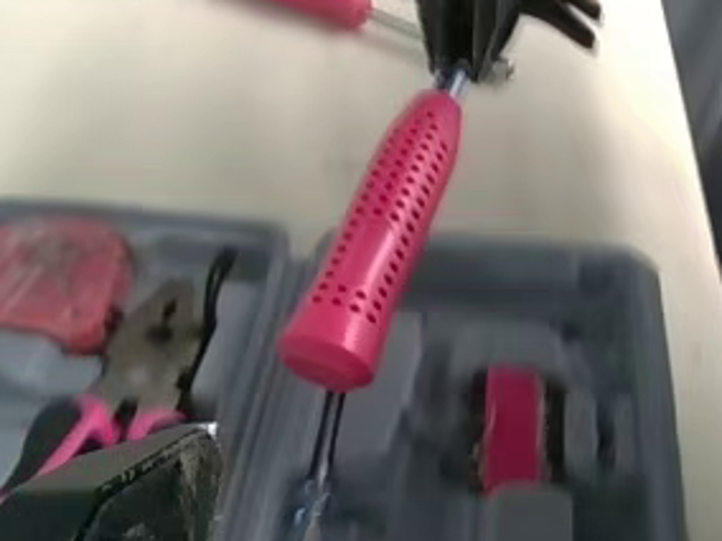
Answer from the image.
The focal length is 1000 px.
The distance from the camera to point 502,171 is 0.41 m.
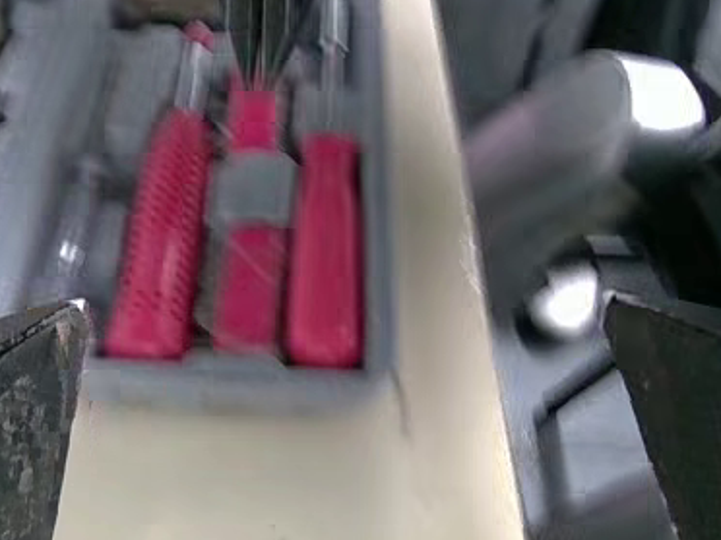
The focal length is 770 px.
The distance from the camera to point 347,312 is 0.22 m.
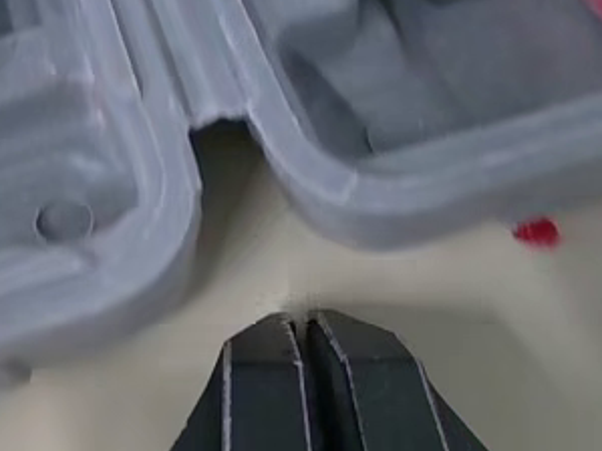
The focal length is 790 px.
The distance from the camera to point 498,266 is 0.10 m.
